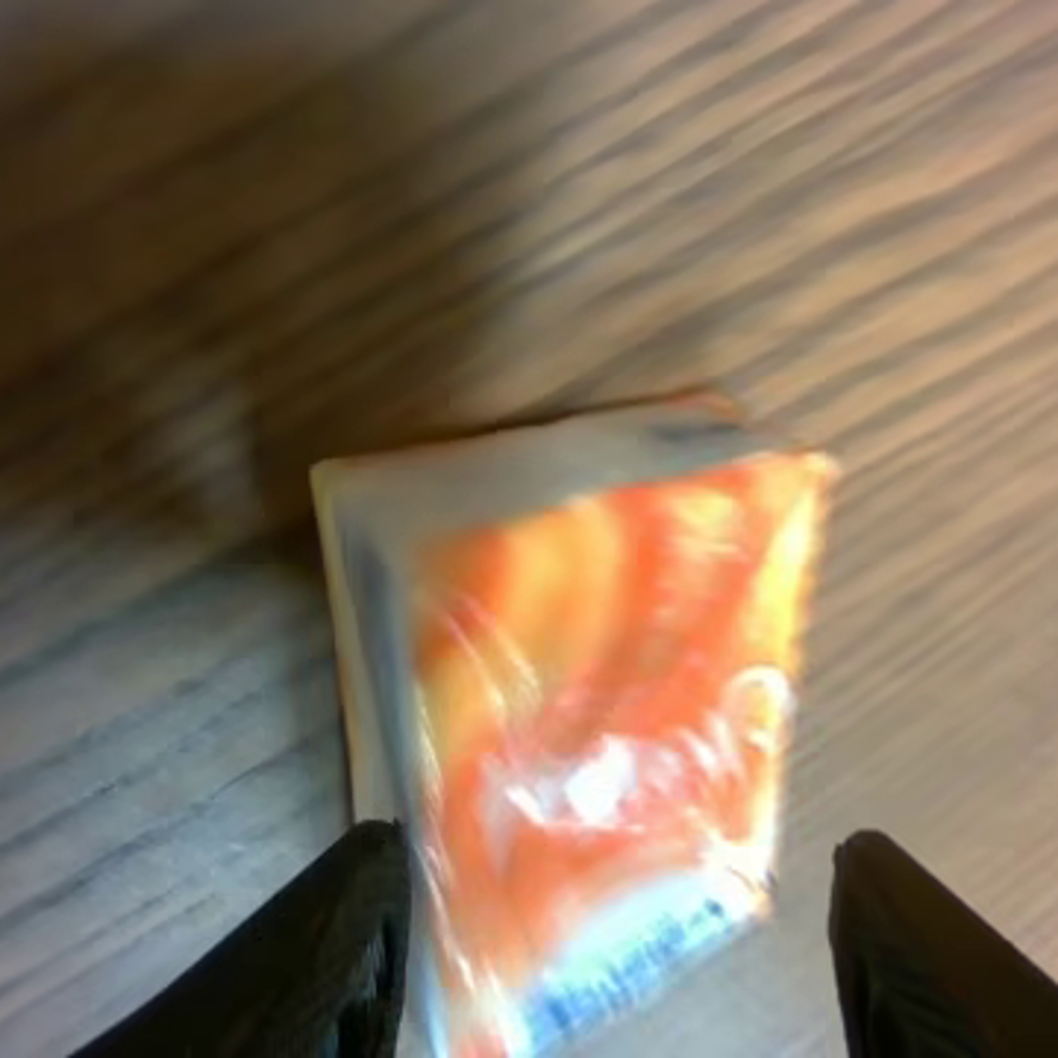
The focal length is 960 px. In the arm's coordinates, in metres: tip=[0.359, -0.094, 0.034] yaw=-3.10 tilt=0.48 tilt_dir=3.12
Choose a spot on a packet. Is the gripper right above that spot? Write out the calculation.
Packet: at (568, 559)
Where the gripper would land: (585, 811)
Gap right in the image ≈ 0.001 m
Gap up in the image ≈ 0.028 m
Image right, in the arm's axes = (cos(yaw), sin(yaw)) = (cos(-3.10), sin(-3.10)) = (-0.999, -0.042)
Image up, in the arm's axes = (-sin(yaw), cos(yaw)) = (0.042, -0.999)
Move = gap right · image right + gap up · image up = 0.001 · (-0.999, -0.042) + 0.028 · (0.042, -0.999) = (0.000, -0.028) m
Target = tip + move = (0.359, -0.094) + (0.000, -0.028) = (0.359, -0.122) m
Length of the move = √(0.000² + (-0.028)²) = 0.028 m
Lined up (within 0.02 m)? 0.028 ≥ 0.02, so no
